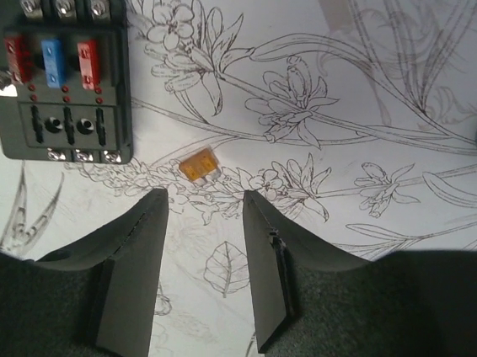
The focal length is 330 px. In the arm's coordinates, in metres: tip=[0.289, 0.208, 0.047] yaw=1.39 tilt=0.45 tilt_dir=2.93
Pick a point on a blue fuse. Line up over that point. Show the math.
Blue fuse: at (52, 50)
Where the gripper would land: (198, 161)
Gap right in the image ~ -0.057 m
Gap up in the image ~ 0.063 m
Image right, in the arm's axes = (cos(yaw), sin(yaw)) = (cos(1.39), sin(1.39)) = (0.180, 0.984)
Image up, in the arm's axes = (-sin(yaw), cos(yaw)) = (-0.984, 0.180)
Move = gap right * image right + gap up * image up = -0.057 * (0.180, 0.984) + 0.063 * (-0.984, 0.180) = (-0.072, -0.045) m
New position = tip + move = (0.289, 0.208) + (-0.072, -0.045) = (0.217, 0.163) m
Distance to move = sqrt((-0.072)**2 + (-0.045)**2) = 0.085 m
Lined up already (within 0.02 m)? 0.085 >= 0.02, so no
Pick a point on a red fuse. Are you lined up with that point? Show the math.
Red fuse: at (88, 55)
Where the gripper would land: (198, 161)
Gap right in the image ~ -0.043 m
Gap up in the image ~ 0.060 m
Image right, in the arm's axes = (cos(yaw), sin(yaw)) = (cos(1.39), sin(1.39)) = (0.180, 0.984)
Image up, in the arm's axes = (-sin(yaw), cos(yaw)) = (-0.984, 0.180)
Move = gap right * image right + gap up * image up = -0.043 * (0.180, 0.984) + 0.060 * (-0.984, 0.180) = (-0.067, -0.032) m
New position = tip + move = (0.289, 0.208) + (-0.067, -0.032) = (0.222, 0.176) m
Distance to move = sqrt((-0.067)**2 + (-0.032)**2) = 0.074 m
Lined up (within 0.02 m)? 0.074 >= 0.02, so no
